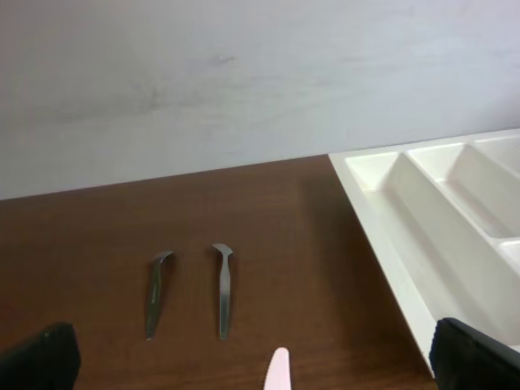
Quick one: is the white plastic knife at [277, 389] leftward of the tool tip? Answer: nope
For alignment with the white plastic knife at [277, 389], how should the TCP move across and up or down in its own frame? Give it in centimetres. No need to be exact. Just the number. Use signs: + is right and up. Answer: [1, -16]
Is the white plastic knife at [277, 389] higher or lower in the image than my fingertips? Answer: lower
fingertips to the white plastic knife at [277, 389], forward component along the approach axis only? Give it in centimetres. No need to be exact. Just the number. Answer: 11
